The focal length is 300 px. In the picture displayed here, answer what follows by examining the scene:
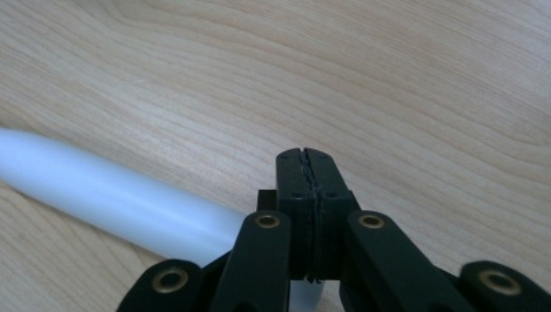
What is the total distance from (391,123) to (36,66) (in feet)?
0.611

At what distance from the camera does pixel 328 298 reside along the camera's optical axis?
10.4 cm

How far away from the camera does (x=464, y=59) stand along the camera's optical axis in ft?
0.529

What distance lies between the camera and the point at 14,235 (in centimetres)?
12.4

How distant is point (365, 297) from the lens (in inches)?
2.50

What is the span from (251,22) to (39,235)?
0.478 feet

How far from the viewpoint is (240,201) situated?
131 millimetres

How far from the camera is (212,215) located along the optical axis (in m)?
0.097

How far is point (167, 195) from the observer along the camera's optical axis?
121 mm

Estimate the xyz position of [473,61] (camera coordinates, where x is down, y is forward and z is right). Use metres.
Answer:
(-0.052, 0.161, 0.108)

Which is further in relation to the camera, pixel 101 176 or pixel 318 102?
pixel 318 102

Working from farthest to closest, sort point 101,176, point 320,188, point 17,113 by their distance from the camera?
point 17,113
point 101,176
point 320,188

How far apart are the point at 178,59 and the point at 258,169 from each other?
76 millimetres

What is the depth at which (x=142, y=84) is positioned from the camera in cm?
15.3

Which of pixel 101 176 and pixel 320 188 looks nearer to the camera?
pixel 320 188

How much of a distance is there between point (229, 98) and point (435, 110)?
104mm

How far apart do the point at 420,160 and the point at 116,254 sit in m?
0.139

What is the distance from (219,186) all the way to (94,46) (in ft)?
0.357

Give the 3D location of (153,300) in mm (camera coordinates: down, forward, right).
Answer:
(25, 51, -21)

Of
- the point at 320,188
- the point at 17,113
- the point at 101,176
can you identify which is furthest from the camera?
the point at 17,113

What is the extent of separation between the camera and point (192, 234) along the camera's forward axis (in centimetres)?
9.2

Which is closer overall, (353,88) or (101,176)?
(101,176)

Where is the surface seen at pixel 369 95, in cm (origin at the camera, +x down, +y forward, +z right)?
(-3.1, 15.2, 4.8)
